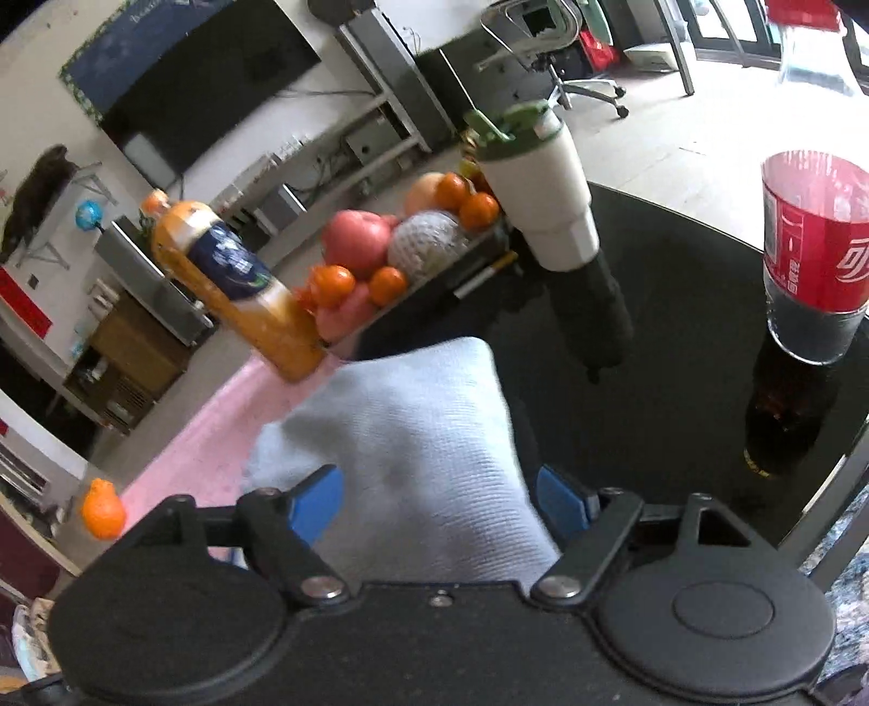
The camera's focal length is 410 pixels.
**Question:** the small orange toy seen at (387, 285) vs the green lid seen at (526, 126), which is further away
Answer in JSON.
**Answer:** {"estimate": "small orange toy"}

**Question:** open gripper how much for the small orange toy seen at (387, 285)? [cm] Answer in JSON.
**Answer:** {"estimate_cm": 4.1}

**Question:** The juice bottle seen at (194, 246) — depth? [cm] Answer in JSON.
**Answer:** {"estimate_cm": 34.6}

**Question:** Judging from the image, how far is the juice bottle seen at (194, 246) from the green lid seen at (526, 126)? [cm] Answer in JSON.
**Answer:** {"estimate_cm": 33.6}

